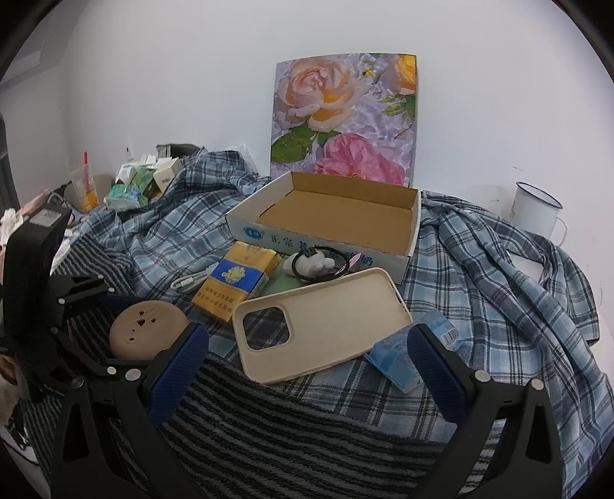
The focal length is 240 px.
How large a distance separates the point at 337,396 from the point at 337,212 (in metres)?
0.28

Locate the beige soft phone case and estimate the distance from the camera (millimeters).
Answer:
(319, 326), 190 millimeters

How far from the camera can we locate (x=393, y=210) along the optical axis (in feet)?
1.20

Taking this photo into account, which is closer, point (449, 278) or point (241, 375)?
point (241, 375)

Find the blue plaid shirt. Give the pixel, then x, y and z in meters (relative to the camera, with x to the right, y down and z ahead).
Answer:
(499, 269), at (0.240, 0.016, 0.221)

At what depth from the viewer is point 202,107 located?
0.54 metres

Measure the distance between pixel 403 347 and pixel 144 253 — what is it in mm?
380

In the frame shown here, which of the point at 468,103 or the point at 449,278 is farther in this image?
the point at 468,103

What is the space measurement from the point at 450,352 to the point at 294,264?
168 mm

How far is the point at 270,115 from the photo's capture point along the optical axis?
491mm

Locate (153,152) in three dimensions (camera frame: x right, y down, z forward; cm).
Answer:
(-60.6, -41.1, 72.5)

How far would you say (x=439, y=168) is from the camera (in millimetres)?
409

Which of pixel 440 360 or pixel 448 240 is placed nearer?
pixel 440 360

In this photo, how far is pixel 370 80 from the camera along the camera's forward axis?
0.34 m

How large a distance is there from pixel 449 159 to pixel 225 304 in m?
0.47

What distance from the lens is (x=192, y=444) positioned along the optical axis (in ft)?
0.33

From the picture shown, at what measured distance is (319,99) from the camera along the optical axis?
39.2 centimetres

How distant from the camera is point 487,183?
371 mm

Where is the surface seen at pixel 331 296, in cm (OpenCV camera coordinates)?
(2.2, 3.5, 20.7)
